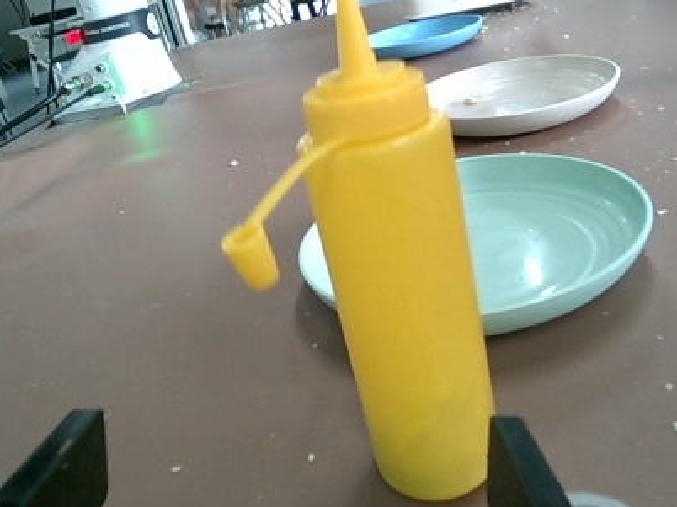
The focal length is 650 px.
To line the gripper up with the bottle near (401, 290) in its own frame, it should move 28 mm to the right and 25 mm up.
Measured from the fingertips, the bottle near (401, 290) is 55 mm away.
